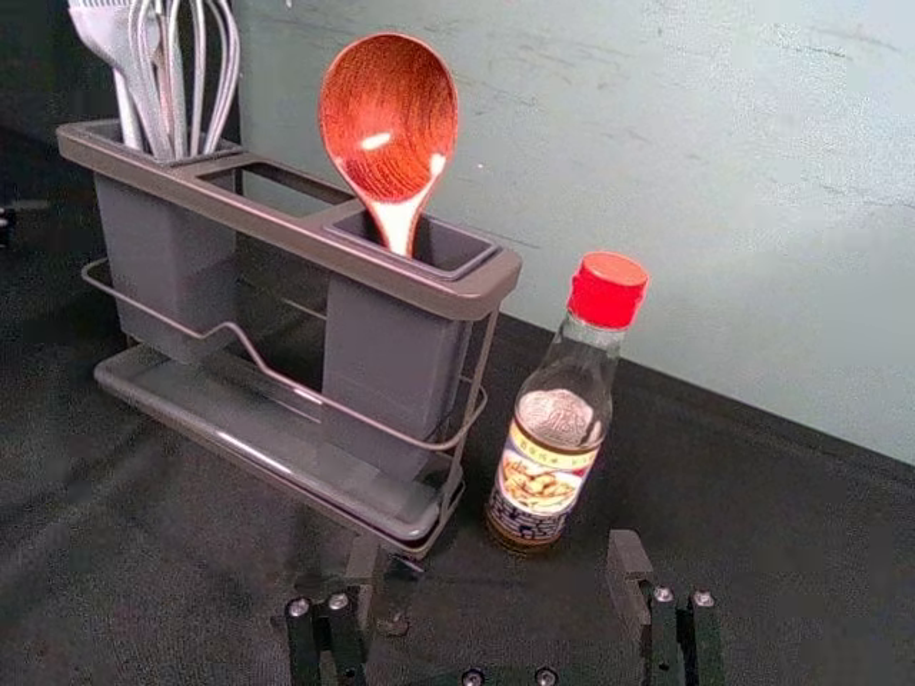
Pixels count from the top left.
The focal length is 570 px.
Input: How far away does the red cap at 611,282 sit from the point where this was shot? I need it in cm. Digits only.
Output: 22.9
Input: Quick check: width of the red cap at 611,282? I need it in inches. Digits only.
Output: 1.1
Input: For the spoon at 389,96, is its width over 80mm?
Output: No
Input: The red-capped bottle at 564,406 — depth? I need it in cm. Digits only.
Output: 26.3
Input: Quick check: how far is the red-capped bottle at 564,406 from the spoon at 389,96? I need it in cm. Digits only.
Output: 16.0
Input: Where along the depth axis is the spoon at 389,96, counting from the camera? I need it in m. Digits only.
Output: 0.246
